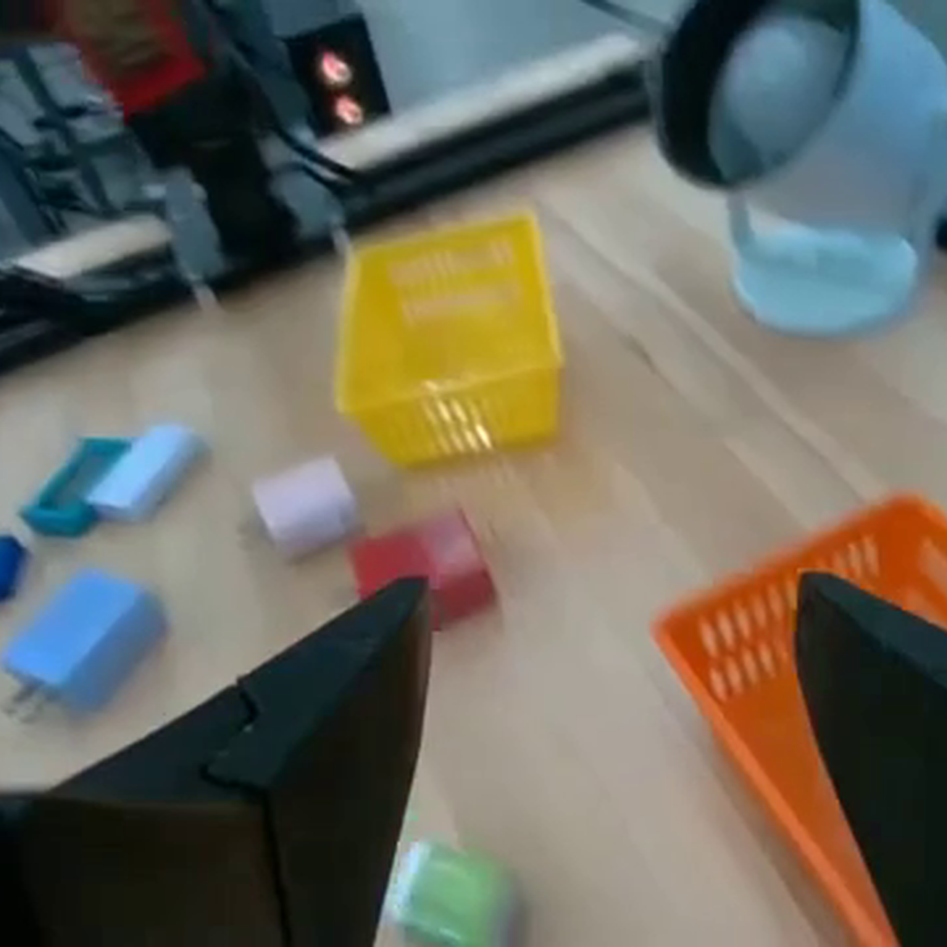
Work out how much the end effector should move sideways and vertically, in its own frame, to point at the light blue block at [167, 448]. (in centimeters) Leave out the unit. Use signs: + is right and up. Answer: -22.3, -10.3
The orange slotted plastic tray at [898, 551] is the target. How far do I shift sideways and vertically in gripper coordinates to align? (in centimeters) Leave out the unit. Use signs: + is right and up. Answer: 12.0, -8.3
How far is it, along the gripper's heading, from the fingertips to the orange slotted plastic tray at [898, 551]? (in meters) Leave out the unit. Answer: 0.187
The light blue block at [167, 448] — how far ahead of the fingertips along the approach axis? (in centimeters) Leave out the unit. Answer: 35.9
